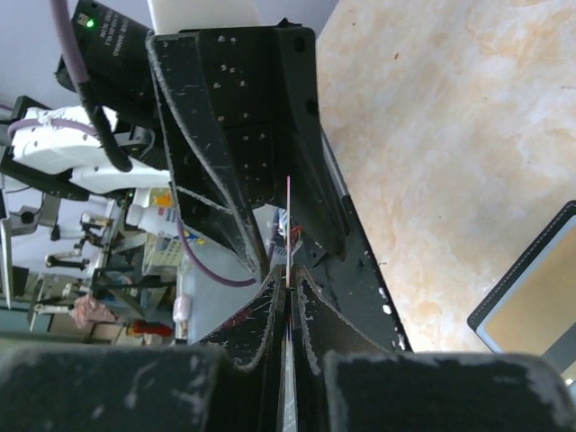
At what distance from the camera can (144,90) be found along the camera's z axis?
0.265m

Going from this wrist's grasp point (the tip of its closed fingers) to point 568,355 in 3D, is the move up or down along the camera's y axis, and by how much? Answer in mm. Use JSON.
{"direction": "down", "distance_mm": 53}

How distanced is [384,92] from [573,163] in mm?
227

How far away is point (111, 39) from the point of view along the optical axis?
9.71 inches

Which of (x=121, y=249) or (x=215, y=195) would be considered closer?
(x=215, y=195)

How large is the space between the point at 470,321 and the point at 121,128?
320 millimetres

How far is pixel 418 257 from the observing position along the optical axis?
12.70 inches

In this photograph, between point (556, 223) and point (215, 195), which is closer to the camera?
point (215, 195)

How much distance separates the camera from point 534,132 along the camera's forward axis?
0.846ft

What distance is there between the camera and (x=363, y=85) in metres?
0.461

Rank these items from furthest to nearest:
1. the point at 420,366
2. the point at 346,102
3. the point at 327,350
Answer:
the point at 346,102 > the point at 327,350 > the point at 420,366

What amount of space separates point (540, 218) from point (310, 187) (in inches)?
6.20

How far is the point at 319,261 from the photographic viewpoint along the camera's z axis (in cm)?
44.4

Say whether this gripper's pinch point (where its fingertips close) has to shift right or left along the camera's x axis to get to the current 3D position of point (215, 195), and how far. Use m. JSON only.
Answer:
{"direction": "left", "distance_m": 0.037}

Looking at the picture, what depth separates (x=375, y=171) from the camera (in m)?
0.401

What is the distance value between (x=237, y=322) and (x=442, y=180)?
0.275 meters

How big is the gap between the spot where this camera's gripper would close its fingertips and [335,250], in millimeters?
44

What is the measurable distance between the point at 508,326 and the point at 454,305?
0.049 meters

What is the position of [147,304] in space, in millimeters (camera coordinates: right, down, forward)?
(-1447, 912, 4034)

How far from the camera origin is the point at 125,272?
3.176m

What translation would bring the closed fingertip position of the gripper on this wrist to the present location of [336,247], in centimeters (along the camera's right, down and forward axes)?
(2.2, -0.7, 3.7)

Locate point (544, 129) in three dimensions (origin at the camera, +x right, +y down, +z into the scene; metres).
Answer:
(0.171, -0.058, 0.252)

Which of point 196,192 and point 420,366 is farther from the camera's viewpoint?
point 196,192

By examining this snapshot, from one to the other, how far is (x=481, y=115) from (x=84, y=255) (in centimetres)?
315.1

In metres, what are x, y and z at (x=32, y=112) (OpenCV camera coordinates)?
(-0.284, -0.115, 0.439)

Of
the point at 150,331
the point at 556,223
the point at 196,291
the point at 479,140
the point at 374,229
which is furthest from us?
the point at 150,331

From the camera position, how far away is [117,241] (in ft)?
9.698
